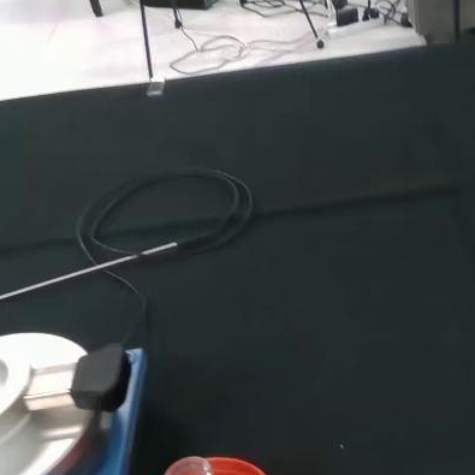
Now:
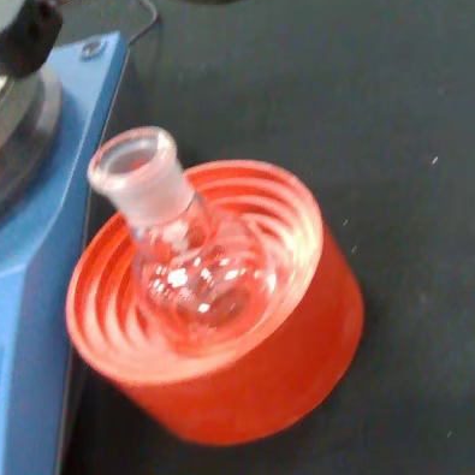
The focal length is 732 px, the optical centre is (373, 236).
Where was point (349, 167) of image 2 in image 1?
[282, 445]
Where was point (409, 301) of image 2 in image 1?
out of view
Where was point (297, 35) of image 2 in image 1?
[247, 336]
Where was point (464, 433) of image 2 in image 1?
out of view
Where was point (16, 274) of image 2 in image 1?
out of view
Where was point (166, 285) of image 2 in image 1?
out of view
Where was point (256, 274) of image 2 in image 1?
out of view
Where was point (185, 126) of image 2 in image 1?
[168, 402]
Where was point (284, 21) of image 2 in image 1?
[237, 322]
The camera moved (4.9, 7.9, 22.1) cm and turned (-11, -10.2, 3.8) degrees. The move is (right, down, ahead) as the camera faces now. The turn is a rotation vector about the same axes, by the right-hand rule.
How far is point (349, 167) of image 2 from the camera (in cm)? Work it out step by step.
Match in image 1: (282, 445)
Lens distortion: small
Without the rotation = (282, 445) rotated by (11, 10.2, -3.8) degrees = (423, 299)
Parallax in y = 299 - 167 = 132 px
Pixels from centre = 299 - 236 = 63 px
Depth = (focal length * move down - pixels from centre * move ahead) / parallax = (732 * 7.9 - 63 * 22.1) / 132 = (5782.8 - 1392.3) / 132 = 4390.5 / 132 = 33.3 cm
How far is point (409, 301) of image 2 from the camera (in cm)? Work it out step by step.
Match in image 1: out of view, so can't triangulate
Depth by eye ~ 27.8 cm
